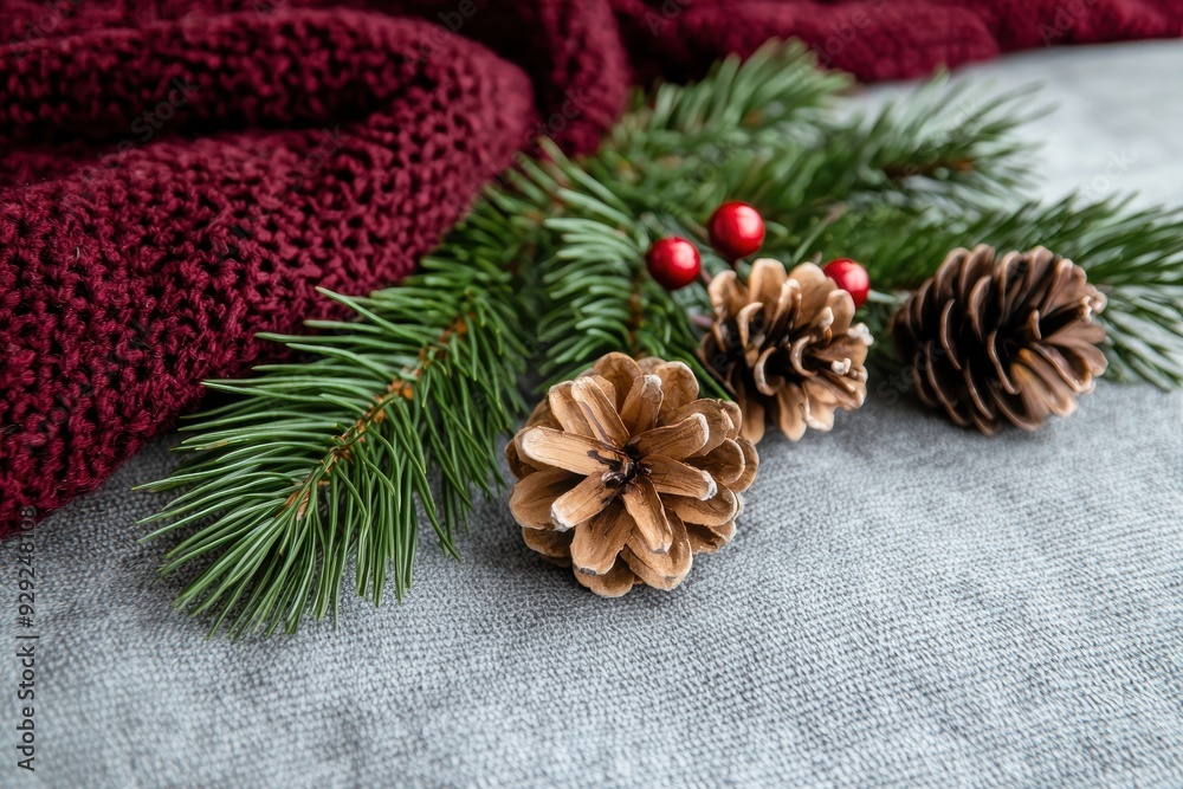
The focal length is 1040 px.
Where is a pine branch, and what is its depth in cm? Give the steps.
Position in the image: (350, 450)
Edge pixels: (180, 606), (510, 290)
Span in the image = √((510 − 180)² + (606 − 290)²) = 457 px
True span ≈ 9.6 cm
Distance from the camera = focal length × true span / span in the image = 1040 × 9.6 / 457 = 21.8 cm
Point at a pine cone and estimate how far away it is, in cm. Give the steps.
Position in the image: (628, 474)
Edge pixels: (519, 522), (737, 427)
Span in the image = √((737 − 519)² + (522 − 427)²) = 238 px
True span ≈ 4.7 cm
Distance from the camera = focal length × true span / span in the image = 1040 × 4.7 / 238 = 20.5 cm
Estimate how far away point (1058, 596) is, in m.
0.214
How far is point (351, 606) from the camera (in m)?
0.207
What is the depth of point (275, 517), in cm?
20.8
